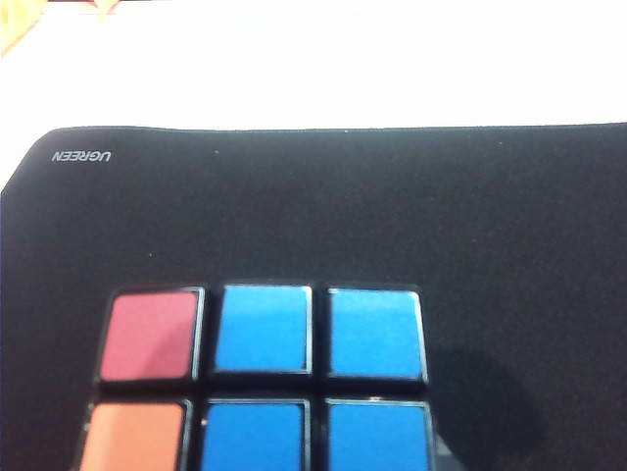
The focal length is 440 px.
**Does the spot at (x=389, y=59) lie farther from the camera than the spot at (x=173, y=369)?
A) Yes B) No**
A)

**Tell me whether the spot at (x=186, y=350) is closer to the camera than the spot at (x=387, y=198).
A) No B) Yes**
B)

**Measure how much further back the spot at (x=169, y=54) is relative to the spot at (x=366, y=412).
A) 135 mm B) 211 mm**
B)

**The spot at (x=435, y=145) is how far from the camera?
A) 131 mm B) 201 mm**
B)

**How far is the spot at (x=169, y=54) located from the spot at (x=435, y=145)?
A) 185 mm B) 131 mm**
A)

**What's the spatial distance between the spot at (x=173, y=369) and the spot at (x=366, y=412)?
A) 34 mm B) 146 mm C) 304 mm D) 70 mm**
A)

